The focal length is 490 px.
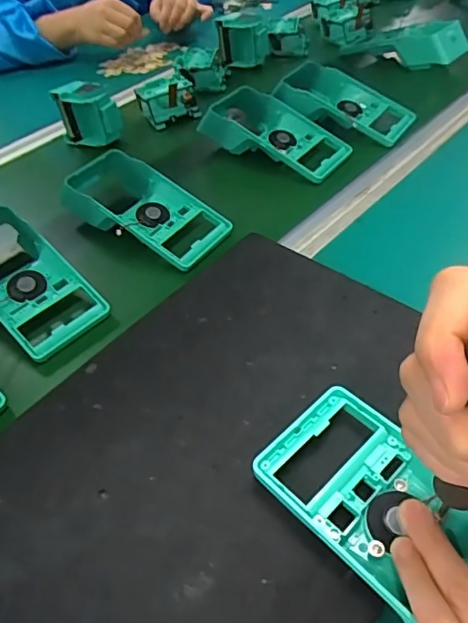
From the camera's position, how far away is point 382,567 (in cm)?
25.8

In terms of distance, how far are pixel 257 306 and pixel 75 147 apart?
1.396 ft

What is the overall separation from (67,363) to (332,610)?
0.914 ft

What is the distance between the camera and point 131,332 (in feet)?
1.26

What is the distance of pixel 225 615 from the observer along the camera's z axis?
25.2cm

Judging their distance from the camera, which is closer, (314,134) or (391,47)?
(314,134)

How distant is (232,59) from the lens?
0.82 meters

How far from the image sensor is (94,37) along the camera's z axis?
80.8cm

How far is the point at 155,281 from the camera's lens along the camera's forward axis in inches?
18.77

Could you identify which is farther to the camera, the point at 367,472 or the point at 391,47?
the point at 391,47

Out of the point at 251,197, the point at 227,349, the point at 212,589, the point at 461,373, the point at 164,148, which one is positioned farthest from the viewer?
the point at 164,148

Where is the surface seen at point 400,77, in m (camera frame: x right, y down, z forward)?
(0.256, -0.360, 0.757)

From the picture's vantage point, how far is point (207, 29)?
90.7cm

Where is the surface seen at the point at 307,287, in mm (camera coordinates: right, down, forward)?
(60, -20, 401)

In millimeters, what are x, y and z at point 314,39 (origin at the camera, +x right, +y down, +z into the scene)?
(143, -487, 880)

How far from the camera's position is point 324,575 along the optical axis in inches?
10.22

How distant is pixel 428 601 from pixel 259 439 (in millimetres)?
132

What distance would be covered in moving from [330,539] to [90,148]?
582 millimetres

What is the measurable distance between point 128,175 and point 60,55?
488 millimetres

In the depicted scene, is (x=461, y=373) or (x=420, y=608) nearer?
(x=461, y=373)

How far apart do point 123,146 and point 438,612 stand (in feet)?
2.05

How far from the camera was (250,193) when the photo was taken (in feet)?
1.99

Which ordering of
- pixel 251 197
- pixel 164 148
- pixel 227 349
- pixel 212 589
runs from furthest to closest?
pixel 164 148, pixel 251 197, pixel 227 349, pixel 212 589
